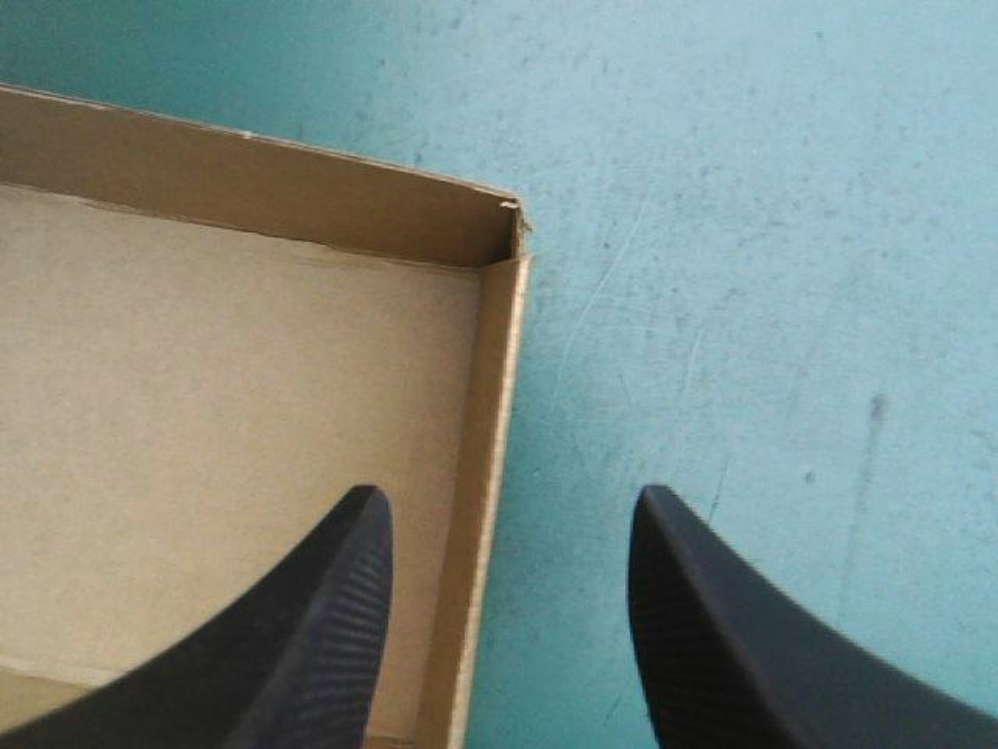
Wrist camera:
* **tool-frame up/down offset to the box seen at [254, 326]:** down by 2.7 cm
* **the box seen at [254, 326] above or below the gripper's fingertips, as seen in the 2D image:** above
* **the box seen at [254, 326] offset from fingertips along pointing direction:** 17.4 cm
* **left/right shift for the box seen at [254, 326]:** left by 9.4 cm
